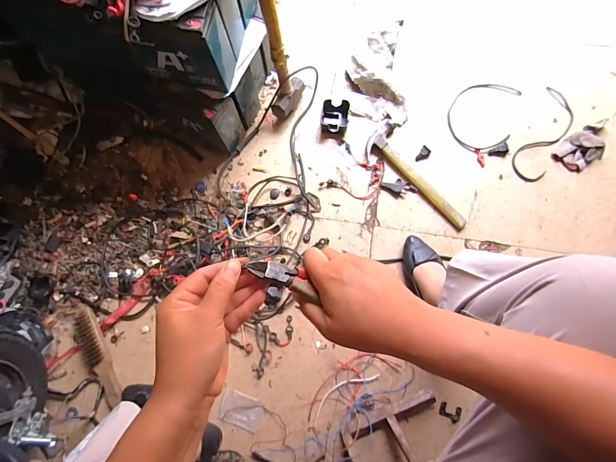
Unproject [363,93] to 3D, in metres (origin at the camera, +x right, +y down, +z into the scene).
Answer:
(0.148, -0.368, 0.881)

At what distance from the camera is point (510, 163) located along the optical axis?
84.6cm

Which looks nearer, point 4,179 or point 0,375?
point 0,375

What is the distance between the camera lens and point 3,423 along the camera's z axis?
53.6 centimetres

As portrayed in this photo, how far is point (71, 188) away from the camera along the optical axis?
2.797 ft

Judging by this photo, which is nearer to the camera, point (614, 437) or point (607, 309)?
point (614, 437)

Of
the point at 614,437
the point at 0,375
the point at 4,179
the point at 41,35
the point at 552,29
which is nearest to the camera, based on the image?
the point at 614,437

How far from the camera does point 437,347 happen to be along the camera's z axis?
0.891 ft

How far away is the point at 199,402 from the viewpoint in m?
0.274

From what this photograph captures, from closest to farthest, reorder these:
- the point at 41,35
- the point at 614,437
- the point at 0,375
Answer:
the point at 614,437, the point at 0,375, the point at 41,35

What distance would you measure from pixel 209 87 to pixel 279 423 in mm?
740

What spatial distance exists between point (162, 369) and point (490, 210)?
0.811 meters

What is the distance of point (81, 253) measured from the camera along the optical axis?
2.651ft

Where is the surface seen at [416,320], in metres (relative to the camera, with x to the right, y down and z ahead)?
(0.093, 0.077, 0.284)

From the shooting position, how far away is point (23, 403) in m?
0.592

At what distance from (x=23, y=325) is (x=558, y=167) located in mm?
1314

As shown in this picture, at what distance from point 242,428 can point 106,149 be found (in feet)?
2.517

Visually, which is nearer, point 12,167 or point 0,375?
point 0,375

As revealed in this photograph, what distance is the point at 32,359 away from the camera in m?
0.647

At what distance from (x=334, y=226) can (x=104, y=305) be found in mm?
582

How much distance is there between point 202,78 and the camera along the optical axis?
26.77 inches

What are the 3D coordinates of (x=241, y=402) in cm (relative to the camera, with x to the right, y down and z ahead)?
(-14.7, 38.1, 73.3)

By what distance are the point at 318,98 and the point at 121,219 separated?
0.603 metres
